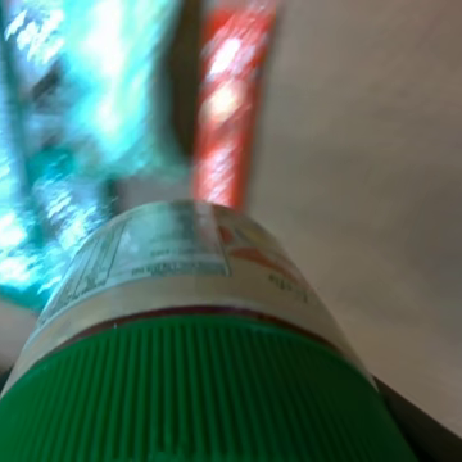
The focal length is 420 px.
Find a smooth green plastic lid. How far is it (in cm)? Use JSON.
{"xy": [186, 386], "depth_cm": 5.7}
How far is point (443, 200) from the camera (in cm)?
21.4
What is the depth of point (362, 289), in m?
0.249
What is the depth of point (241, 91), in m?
0.233
